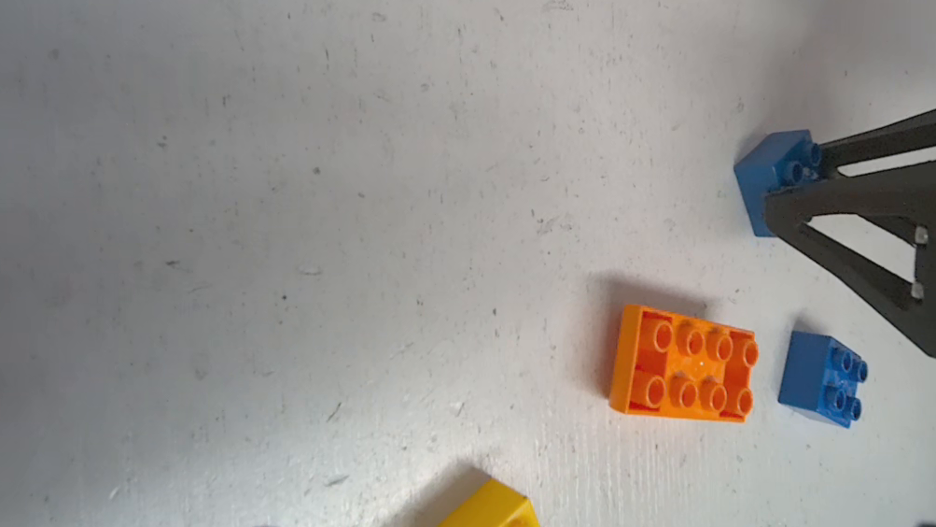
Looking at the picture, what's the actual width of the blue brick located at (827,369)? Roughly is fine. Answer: 35 millimeters.
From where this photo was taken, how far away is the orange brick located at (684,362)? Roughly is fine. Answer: 221 millimeters.
